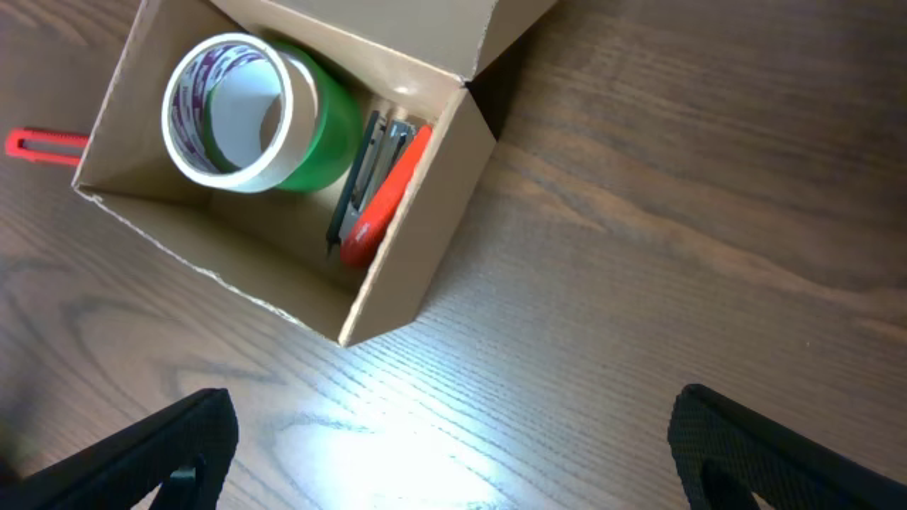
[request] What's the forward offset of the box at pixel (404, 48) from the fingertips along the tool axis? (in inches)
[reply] 6.1 in
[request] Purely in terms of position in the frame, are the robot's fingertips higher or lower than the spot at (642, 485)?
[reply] higher
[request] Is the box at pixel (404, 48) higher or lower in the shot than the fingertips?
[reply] higher
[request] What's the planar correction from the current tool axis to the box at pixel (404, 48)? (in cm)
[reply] 2.1 cm to the left, 6.9 cm up
